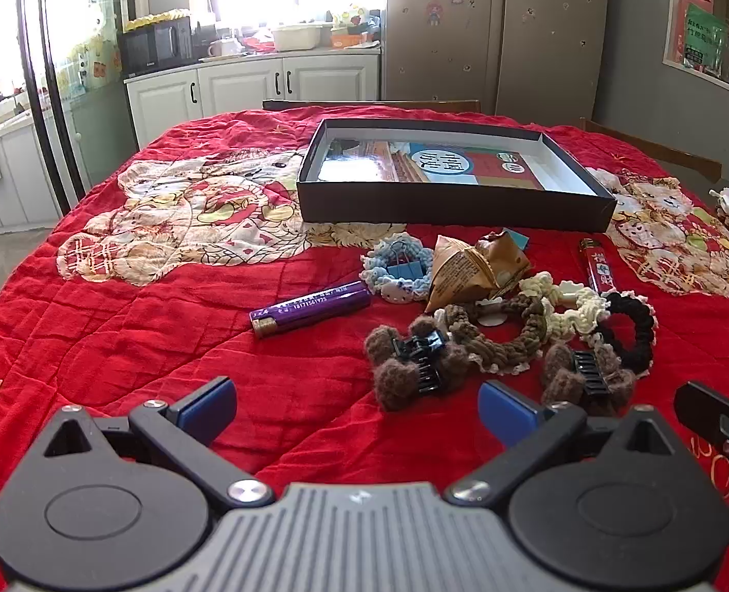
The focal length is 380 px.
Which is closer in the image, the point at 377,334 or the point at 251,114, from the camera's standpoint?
the point at 377,334

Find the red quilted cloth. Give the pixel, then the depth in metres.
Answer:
[160,312], 0.256 metres

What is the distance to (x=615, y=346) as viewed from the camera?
208 mm

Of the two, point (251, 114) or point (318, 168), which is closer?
point (318, 168)

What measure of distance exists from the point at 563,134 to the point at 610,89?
107.7 cm

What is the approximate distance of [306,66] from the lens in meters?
1.563

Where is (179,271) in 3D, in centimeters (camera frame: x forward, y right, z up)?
(29.2, -15.3, 2.0)

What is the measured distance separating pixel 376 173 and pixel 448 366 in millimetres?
285

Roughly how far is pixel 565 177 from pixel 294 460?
0.443m

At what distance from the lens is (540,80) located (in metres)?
1.247

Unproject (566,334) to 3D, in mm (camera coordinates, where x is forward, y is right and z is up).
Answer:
(222, 130, -25)

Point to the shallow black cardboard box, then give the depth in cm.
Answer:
[448,204], 33.4 cm

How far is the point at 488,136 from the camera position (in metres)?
0.488

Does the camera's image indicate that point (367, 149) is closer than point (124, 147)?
Yes

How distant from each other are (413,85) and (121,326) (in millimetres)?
1407

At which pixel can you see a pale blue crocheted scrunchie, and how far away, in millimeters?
[392,271], 282 millimeters

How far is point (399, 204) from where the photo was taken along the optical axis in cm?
33.6

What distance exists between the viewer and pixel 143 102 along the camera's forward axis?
1.625 meters

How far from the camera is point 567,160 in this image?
0.421m

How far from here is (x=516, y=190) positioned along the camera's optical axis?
32.1 centimetres
